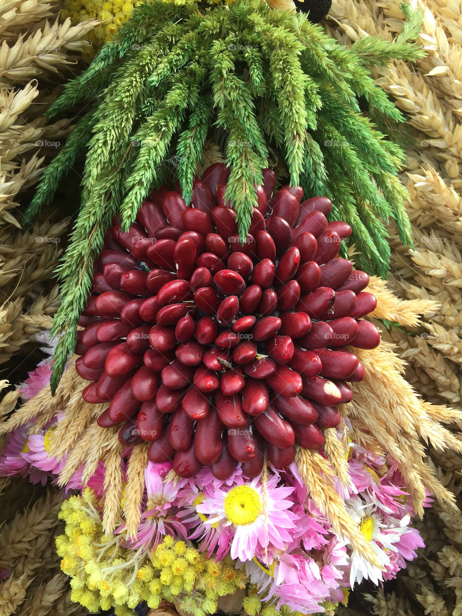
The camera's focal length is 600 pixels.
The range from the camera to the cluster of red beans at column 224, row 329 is 18.4 centimeters.
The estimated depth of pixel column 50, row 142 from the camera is 23.7 centimeters.
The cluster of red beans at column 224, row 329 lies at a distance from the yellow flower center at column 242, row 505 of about 5.4 centimeters.
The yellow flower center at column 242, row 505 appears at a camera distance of 18.5 centimeters.
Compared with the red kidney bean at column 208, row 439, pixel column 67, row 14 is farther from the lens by 5.4 centimeters.
